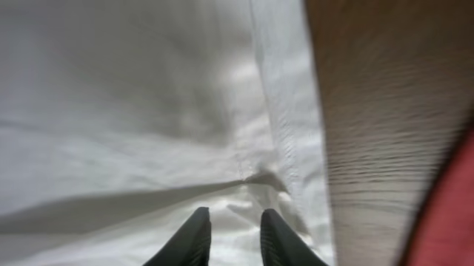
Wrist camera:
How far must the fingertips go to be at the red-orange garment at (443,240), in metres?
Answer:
Roughly 0.113 meters.
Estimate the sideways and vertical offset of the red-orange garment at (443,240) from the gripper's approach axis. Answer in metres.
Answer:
0.107 meters right and 0.031 meters down.
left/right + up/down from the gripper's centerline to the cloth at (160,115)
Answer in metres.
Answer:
0.039 meters left and 0.027 meters up.
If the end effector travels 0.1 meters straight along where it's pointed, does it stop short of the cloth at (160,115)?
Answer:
No.
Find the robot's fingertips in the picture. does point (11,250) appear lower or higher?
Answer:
Lower.
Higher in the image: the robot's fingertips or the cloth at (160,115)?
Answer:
The cloth at (160,115).
